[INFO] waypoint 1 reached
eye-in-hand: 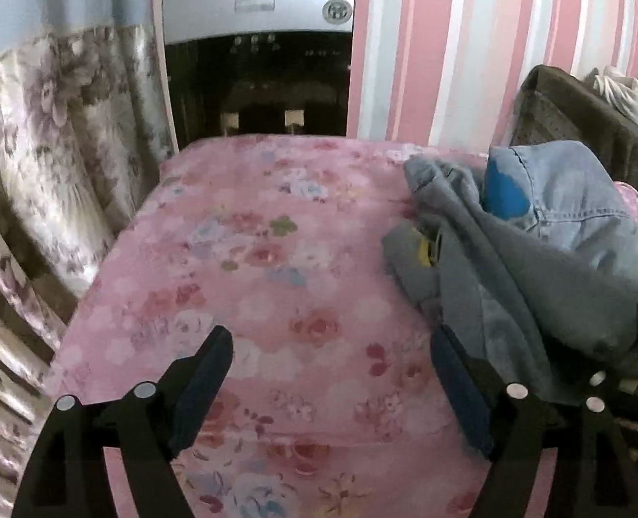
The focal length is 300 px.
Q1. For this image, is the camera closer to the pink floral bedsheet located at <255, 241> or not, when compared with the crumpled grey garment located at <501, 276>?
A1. no

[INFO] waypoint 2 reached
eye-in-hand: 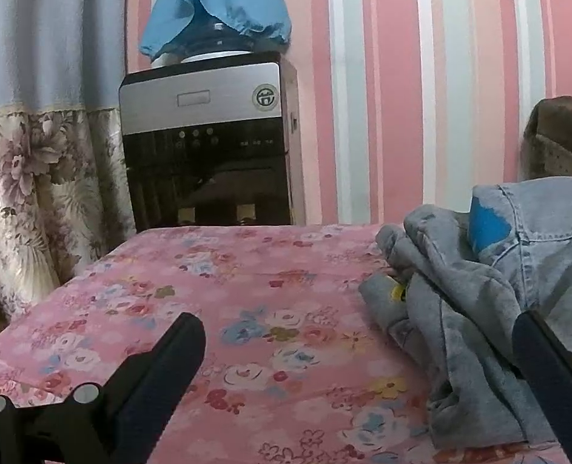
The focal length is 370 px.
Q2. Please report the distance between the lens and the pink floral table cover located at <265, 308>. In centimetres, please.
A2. around 37 cm

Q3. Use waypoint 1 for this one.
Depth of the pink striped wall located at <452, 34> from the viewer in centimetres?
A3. around 64 cm

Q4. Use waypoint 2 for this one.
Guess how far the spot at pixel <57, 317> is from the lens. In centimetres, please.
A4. around 37 cm

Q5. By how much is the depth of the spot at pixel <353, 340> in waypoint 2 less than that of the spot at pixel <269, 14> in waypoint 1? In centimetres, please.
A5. 9 cm

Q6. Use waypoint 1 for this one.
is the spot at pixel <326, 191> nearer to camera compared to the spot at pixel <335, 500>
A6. no

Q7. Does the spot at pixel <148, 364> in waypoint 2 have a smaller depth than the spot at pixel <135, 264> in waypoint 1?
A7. yes

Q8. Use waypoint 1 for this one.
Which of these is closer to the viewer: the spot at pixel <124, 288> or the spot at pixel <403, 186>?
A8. the spot at pixel <124, 288>

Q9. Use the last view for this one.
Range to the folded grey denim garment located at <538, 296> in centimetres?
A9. around 20 cm

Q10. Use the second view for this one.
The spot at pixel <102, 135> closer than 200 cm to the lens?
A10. yes

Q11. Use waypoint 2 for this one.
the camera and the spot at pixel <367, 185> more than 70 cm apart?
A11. yes

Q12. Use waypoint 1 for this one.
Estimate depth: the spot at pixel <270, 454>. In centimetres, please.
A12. around 14 cm

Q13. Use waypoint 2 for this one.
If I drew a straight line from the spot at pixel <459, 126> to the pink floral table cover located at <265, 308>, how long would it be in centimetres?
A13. around 82 cm

